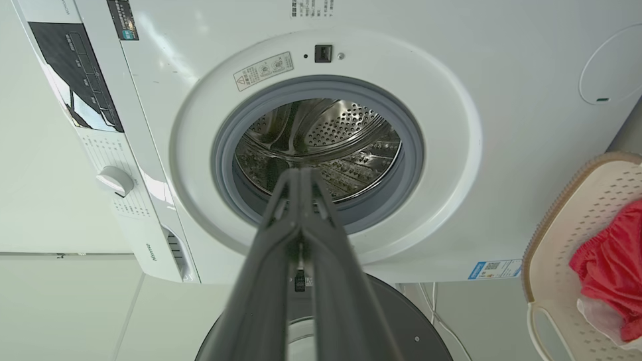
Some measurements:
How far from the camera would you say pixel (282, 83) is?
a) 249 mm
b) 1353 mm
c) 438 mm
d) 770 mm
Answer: c
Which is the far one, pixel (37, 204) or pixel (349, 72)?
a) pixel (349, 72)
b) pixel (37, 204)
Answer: b
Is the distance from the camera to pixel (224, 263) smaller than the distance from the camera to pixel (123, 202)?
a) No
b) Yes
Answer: a
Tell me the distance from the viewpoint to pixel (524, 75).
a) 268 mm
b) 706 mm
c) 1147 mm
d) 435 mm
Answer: d
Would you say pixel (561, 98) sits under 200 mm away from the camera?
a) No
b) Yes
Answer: a
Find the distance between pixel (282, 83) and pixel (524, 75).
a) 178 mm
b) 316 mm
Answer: b
